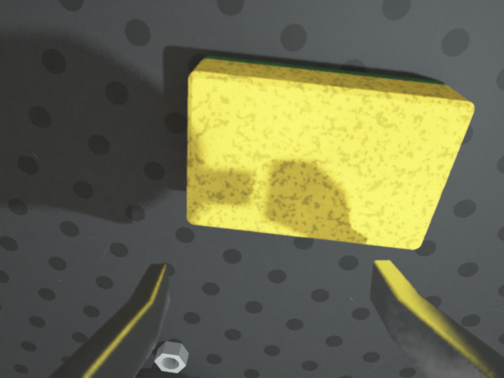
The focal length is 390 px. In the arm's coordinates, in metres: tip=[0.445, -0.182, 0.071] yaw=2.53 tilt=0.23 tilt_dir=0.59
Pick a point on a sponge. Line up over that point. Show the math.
Sponge: at (319, 150)
Spot straight below the gripper: (272, 212)
Offset right in the picture ≈ 0.018 m
Offset up in the picture ≈ 0.053 m
Picture right, in the arm's axes = (cos(yaw), sin(yaw)) = (cos(2.53), sin(2.53)) = (-0.819, 0.574)
Picture up, in the arm's axes = (-sin(yaw), cos(yaw)) = (-0.574, -0.819)
Move = offset right × picture right + offset up × picture up = 0.018 × (-0.819, 0.574) + 0.053 × (-0.574, -0.819) = (-0.045, -0.033) m
Target = tip + move = (0.445, -0.182) + (-0.045, -0.033) = (0.400, -0.215) m
Distance to move = √((-0.045)² + (-0.033)²) = 0.056 m
Lined up to begin with (within 0.02 m)? 0.056 ≥ 0.02, so no
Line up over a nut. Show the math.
Nut: at (173, 352)
Spot straight below the gripper: (272, 212)
Offset right in the picture ≈ -0.066 m
Offset up in the picture ≈ -0.111 m
Picture right, in the arm's axes = (cos(yaw), sin(yaw)) = (cos(2.53), sin(2.53)) = (-0.819, 0.574)
Picture up, in the arm's axes = (-sin(yaw), cos(yaw)) = (-0.574, -0.819)
Move = offset right × picture right + offset up × picture up = -0.066 × (-0.819, 0.574) + (-0.111) × (-0.574, -0.819) = (0.118, 0.053) m
Target = tip + move = (0.445, -0.182) + (0.118, 0.053) = (0.563, -0.129) m
Distance to move = √(0.118² + 0.053²) = 0.129 m
Lined up to begin with (within 0.02 m)? 0.129 ≥ 0.02, so no
